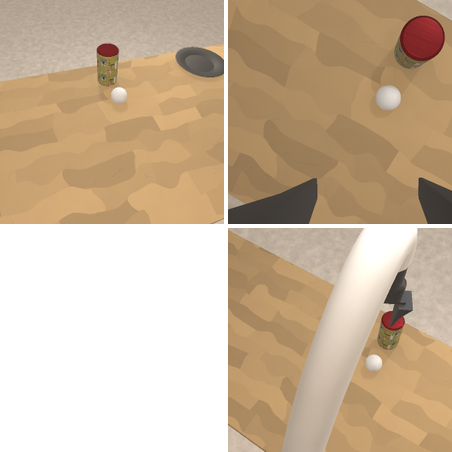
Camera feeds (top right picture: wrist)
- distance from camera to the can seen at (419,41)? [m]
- The depth is 0.330 m.
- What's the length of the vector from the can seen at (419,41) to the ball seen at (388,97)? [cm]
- ~11.9 cm
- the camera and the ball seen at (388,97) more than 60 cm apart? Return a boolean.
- false
